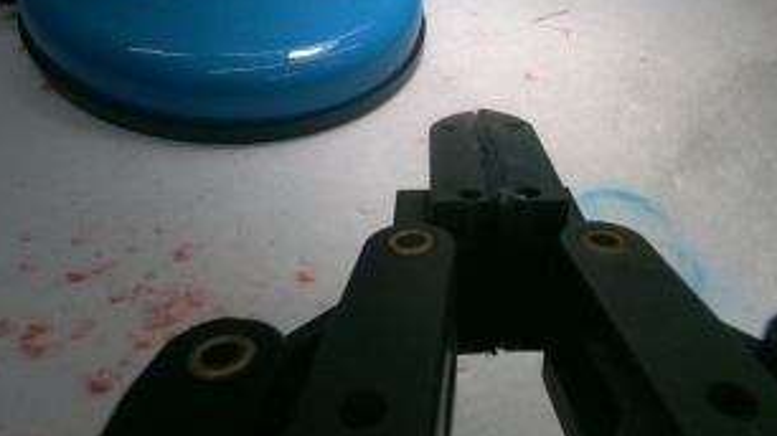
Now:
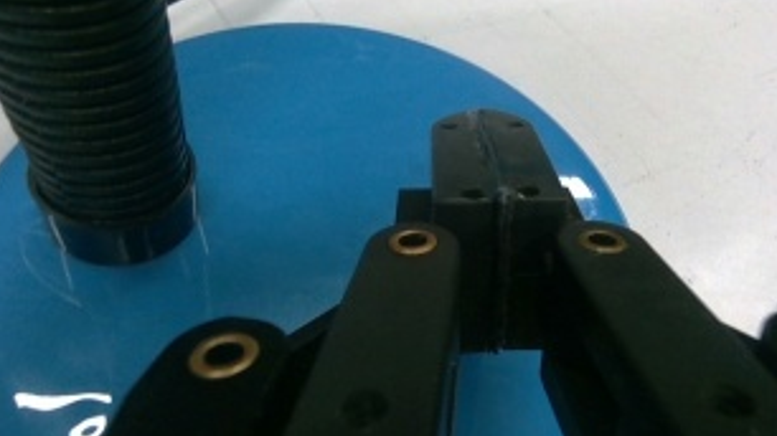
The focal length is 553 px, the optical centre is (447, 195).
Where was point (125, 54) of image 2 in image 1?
out of view
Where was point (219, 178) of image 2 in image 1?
out of view
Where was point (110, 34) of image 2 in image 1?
out of view
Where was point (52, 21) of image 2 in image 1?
out of view
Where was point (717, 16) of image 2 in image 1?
out of view
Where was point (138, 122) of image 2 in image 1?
out of view
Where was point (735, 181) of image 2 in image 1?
out of view
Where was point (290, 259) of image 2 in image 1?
out of view
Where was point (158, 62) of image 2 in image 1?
out of view
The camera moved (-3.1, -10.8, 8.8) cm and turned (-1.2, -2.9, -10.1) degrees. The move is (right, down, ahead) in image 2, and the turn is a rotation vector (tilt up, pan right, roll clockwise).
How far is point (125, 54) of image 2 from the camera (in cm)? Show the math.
In image 1: out of view, so can't triangulate
Depth by eye ~ 6.9 cm
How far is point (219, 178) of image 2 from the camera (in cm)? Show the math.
In image 1: out of view, so can't triangulate
Depth by eye ~ 11.2 cm
